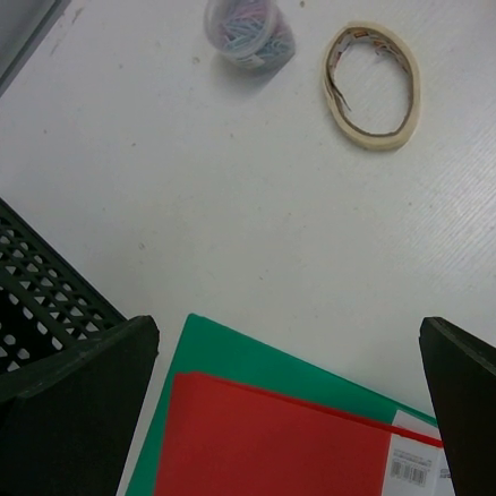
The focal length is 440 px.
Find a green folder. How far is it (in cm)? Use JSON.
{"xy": [214, 350], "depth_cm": 39.2}
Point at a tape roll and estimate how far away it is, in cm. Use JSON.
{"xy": [367, 33], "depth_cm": 36.2}
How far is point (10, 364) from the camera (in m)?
0.442
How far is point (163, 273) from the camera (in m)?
0.409
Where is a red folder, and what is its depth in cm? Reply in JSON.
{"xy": [262, 467], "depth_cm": 36.3}
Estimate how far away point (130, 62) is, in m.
0.425
